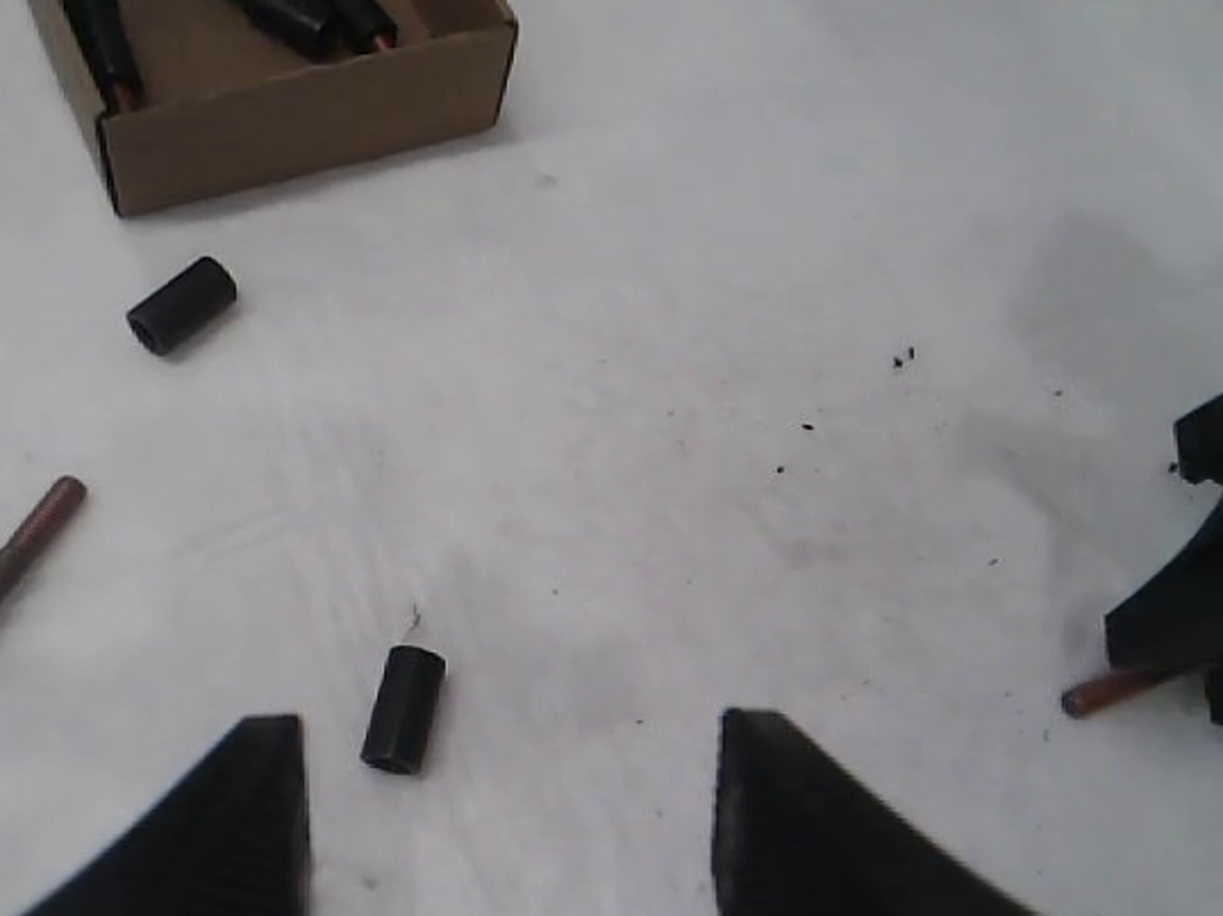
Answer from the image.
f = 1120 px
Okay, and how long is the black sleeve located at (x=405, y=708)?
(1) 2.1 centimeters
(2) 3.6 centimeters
2

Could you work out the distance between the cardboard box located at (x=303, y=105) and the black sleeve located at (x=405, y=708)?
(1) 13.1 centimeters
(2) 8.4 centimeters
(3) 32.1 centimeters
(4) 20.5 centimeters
4

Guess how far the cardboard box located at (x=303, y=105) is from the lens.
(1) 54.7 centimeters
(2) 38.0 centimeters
2

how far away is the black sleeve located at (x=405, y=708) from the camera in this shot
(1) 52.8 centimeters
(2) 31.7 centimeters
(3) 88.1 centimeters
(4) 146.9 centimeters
2

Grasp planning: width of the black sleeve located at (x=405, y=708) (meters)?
0.018 meters

